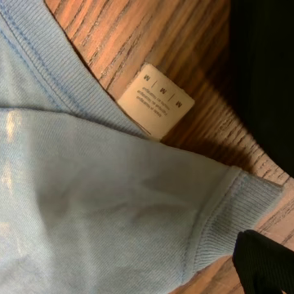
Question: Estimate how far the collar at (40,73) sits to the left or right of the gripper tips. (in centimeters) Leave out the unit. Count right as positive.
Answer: -3.2

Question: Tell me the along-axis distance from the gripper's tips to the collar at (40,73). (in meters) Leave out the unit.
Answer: 0.048

